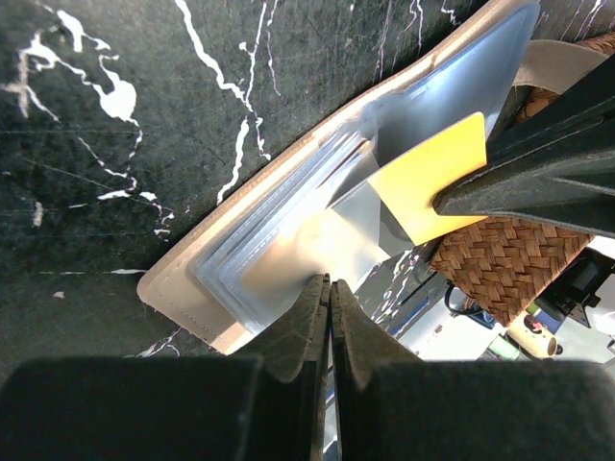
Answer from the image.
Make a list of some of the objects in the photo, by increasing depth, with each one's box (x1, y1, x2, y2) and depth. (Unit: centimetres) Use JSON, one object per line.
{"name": "beige tray", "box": [137, 0, 537, 353], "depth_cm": 10.2}
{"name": "clear plastic bag", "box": [189, 5, 539, 333], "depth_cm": 12.8}

